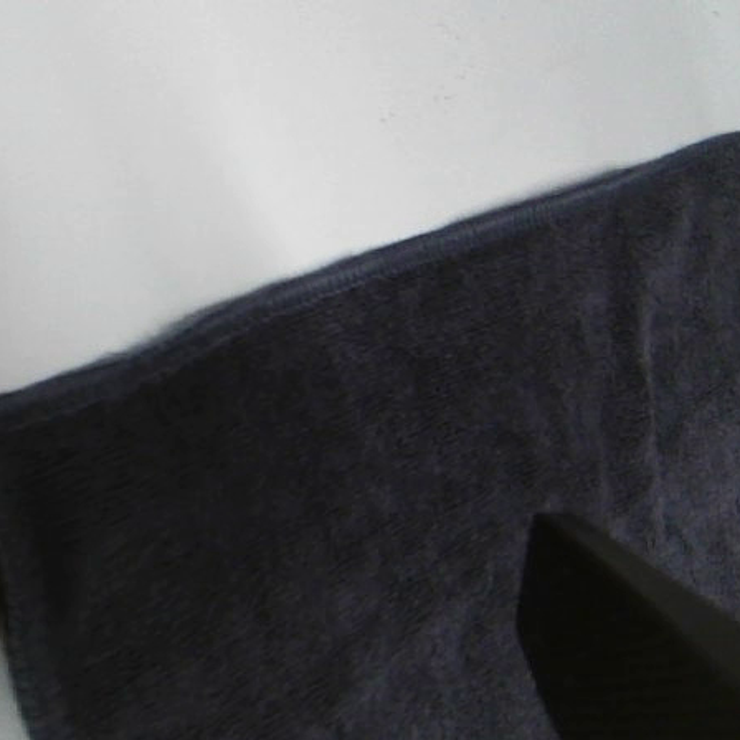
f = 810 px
- Is the dark charcoal terry-cloth towel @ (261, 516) still farther away than 14 millimeters along the line the tool tip is pointing?
- Yes
